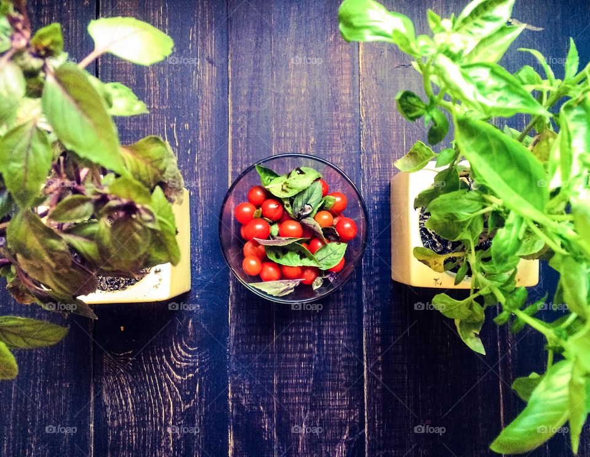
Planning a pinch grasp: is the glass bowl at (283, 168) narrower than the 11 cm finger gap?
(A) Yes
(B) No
B
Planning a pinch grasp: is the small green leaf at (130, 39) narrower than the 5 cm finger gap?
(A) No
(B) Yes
B
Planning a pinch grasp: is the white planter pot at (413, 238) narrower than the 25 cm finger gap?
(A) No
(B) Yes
B
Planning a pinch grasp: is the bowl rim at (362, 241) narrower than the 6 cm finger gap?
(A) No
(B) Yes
A
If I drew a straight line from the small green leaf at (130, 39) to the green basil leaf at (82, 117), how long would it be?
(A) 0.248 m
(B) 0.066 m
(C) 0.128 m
B
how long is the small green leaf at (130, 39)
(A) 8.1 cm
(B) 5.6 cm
B
